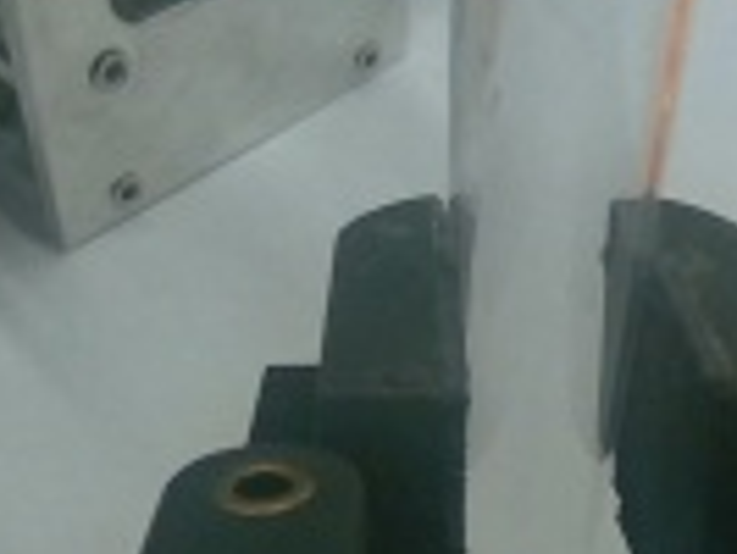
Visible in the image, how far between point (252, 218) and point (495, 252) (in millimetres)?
188

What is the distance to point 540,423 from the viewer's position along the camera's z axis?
0.275 ft

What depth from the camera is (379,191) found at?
26.9 centimetres

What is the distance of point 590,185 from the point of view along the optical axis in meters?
0.072

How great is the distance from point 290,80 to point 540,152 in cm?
20.8

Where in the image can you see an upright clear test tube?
(579, 69)

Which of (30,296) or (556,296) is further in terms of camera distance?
(30,296)

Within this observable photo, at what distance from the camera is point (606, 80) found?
0.068 metres

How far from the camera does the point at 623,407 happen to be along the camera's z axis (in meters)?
0.086

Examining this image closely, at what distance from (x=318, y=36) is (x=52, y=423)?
0.346ft

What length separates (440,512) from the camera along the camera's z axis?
0.070 meters

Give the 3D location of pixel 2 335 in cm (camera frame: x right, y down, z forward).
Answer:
(-7.0, 1.1, 23.8)

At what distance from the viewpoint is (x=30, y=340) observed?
23.7cm

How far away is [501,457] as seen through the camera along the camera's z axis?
3.38 inches

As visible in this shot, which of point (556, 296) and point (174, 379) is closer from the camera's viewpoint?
point (556, 296)

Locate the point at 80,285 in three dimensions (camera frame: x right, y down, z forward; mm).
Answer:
(-57, 2, 248)

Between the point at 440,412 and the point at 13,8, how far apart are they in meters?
0.168
